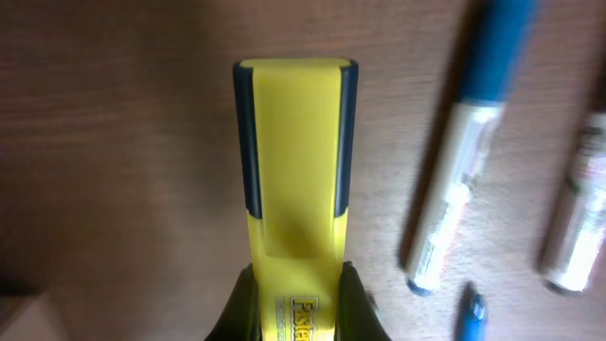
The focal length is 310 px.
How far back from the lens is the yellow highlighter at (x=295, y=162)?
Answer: Estimated at 6.6 centimeters.
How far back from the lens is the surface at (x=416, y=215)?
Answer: Estimated at 15.2 centimeters.
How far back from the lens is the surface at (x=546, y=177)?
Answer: Estimated at 14.4 centimeters.
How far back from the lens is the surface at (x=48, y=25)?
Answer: Estimated at 11.2 centimeters.
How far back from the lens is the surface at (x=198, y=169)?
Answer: Estimated at 13.9 centimeters.
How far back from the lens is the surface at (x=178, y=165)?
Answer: Estimated at 13.8 centimeters.
